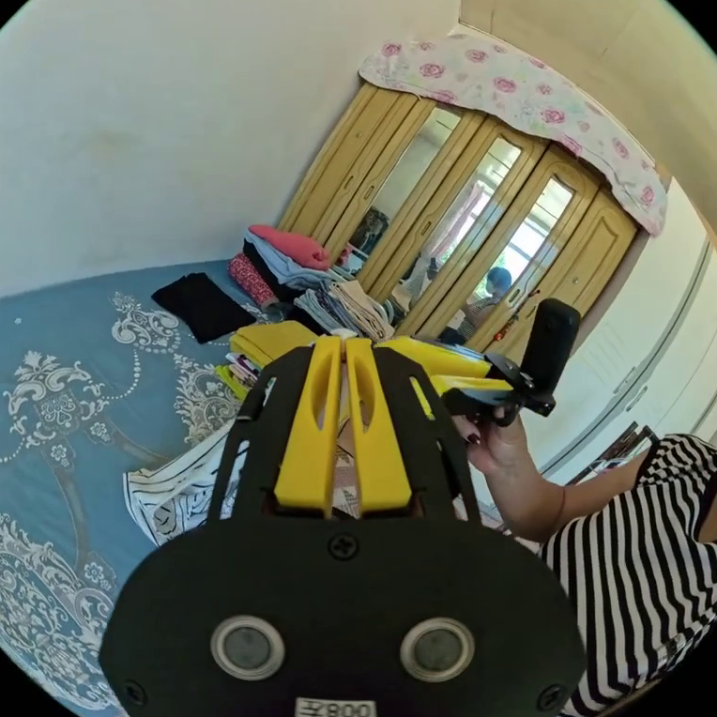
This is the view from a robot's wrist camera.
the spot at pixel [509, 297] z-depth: 144 centimeters
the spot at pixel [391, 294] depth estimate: 162 centimeters
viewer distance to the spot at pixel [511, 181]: 118 centimeters
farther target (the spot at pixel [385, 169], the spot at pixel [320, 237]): the spot at pixel [320, 237]
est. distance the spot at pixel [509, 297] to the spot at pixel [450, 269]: 40 centimeters
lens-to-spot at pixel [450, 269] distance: 149 centimeters
